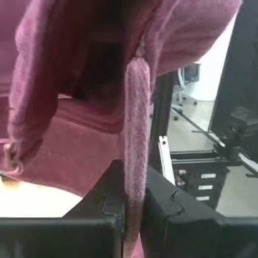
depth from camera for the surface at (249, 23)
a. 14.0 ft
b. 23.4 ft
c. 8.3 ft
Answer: c
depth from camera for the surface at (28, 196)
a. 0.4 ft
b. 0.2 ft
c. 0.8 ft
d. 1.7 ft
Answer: d
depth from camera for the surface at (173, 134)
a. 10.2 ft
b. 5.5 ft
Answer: a
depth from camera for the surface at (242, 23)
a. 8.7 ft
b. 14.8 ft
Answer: a
